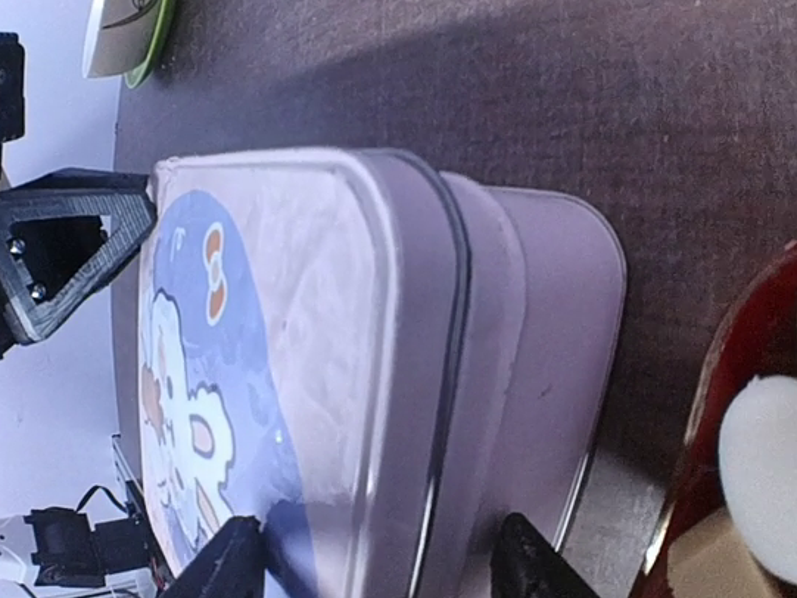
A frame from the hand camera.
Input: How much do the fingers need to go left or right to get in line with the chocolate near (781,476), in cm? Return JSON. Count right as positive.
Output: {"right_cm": 6.8}
